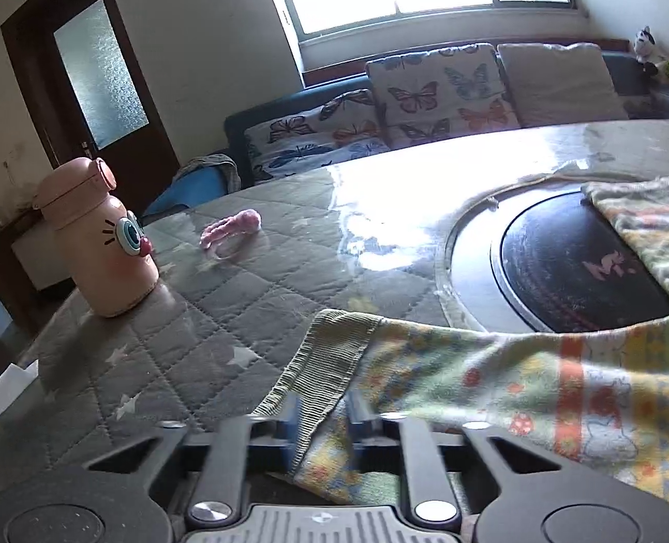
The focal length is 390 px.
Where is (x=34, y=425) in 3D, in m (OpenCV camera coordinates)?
(-0.239, 0.116, 0.218)

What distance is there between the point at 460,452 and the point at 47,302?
127.53 inches

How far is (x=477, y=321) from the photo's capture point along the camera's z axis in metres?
0.203

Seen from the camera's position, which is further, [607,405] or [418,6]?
[418,6]

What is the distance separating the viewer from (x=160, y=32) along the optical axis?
5.162 feet

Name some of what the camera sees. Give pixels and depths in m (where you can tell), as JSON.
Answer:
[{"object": "dark round inset", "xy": [575, 265], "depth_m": 0.219}, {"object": "pink hair tie", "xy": [231, 228]}, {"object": "pink cartoon bottle", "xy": [98, 249], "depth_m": 0.299}]

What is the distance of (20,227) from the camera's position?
6.088 feet

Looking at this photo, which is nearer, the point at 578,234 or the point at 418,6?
the point at 578,234

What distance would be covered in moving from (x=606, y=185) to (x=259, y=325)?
329mm

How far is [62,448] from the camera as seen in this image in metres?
0.192

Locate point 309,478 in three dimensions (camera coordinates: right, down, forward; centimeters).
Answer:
(-1.0, 8.5, 14.2)

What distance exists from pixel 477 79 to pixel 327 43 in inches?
43.81

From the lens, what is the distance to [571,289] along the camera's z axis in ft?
0.665

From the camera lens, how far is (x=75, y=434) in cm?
20.1

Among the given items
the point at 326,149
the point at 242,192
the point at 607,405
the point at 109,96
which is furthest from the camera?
the point at 109,96

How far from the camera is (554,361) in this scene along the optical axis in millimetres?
157

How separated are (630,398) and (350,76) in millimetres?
1874

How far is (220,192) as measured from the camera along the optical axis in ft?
4.906
